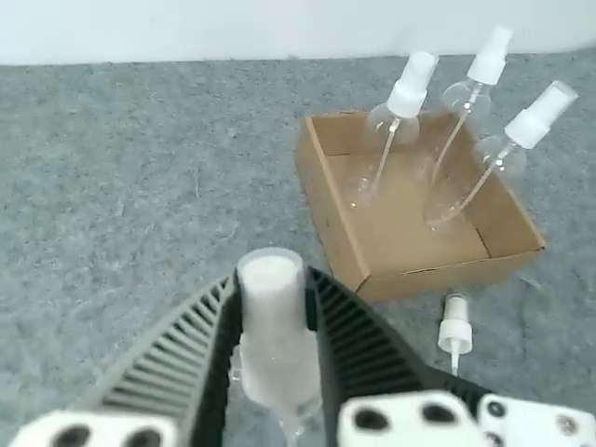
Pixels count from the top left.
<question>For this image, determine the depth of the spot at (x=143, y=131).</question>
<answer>It's roughly 41.9cm from the lens.</answer>
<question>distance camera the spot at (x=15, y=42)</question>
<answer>Estimated at 43.0cm.</answer>
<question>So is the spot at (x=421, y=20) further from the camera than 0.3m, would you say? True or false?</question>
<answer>True</answer>
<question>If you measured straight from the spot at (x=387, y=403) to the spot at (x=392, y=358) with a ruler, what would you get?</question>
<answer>Approximately 1.7cm.</answer>
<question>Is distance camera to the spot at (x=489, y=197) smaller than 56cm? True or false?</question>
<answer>True</answer>
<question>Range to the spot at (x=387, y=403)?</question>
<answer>Looks like 7.4cm.</answer>
